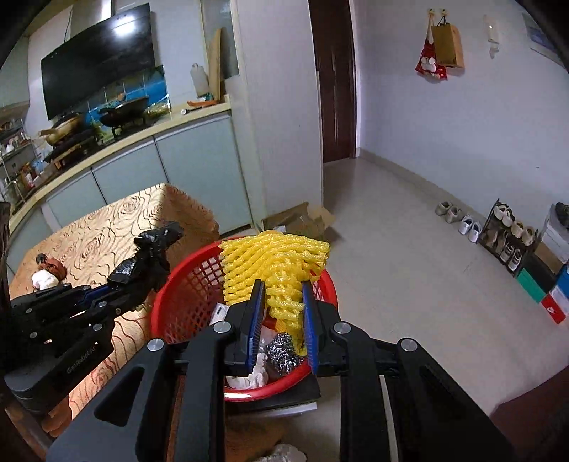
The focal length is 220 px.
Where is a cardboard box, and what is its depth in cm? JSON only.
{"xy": [303, 220], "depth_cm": 104.0}
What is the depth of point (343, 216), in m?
1.398
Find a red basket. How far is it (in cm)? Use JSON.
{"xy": [184, 304], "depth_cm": 26.0}
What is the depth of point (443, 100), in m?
1.035
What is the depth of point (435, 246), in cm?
109.4
